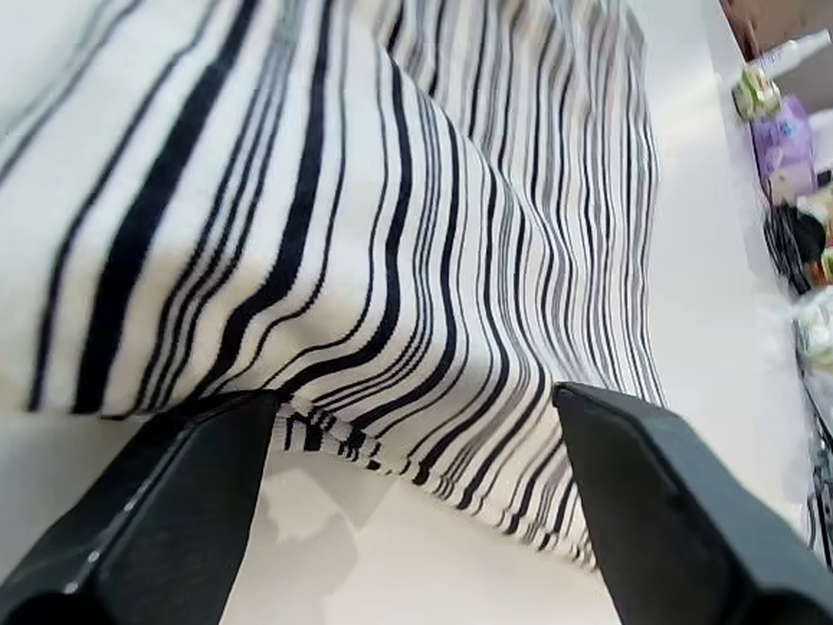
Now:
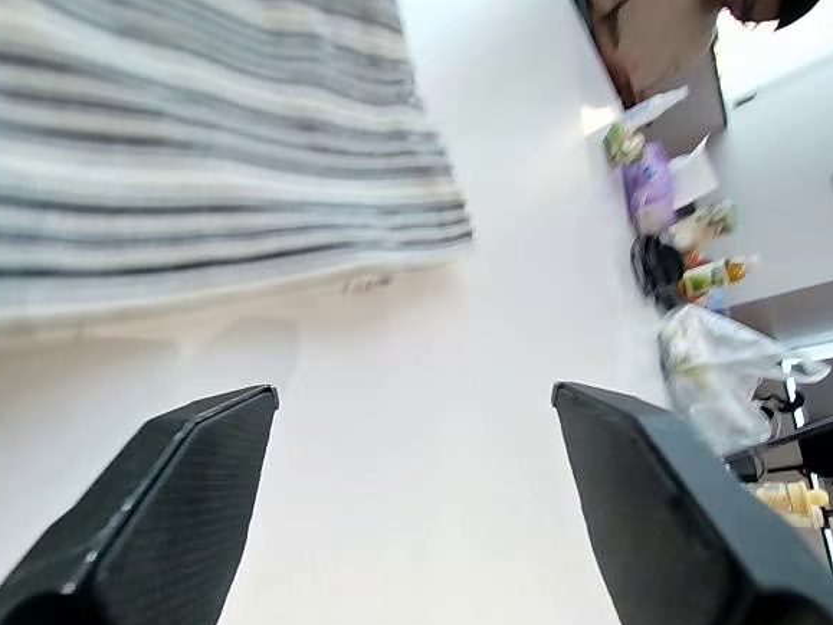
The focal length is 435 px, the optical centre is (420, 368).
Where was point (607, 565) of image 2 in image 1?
on the gripper
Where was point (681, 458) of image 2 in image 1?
on the gripper
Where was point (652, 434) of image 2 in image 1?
on the gripper
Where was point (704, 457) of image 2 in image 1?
on the gripper
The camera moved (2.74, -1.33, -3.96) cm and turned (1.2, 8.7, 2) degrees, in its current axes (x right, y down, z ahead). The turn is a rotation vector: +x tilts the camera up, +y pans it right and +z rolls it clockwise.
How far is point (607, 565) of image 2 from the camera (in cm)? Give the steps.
In image 1: it moves with the camera, so can't triangulate
Depth ≈ 7.6 cm
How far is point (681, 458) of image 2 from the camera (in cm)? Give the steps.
In image 1: it moves with the camera, so can't triangulate
Depth ≈ 6.2 cm
